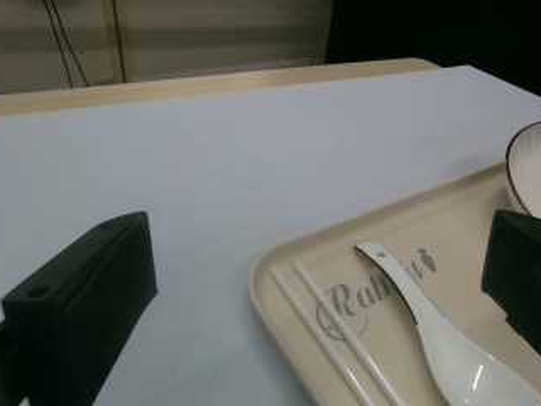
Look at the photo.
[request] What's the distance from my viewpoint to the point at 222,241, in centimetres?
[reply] It's roughly 23.8 centimetres from the lens.
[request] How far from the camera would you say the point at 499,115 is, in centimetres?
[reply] Its depth is about 46.4 centimetres.
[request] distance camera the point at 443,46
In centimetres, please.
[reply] About 116.4 centimetres.
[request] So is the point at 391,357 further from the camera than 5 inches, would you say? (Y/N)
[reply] Y.
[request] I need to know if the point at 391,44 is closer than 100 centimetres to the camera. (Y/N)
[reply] N.
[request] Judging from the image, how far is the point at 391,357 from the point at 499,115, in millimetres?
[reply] It comes to 413 millimetres.
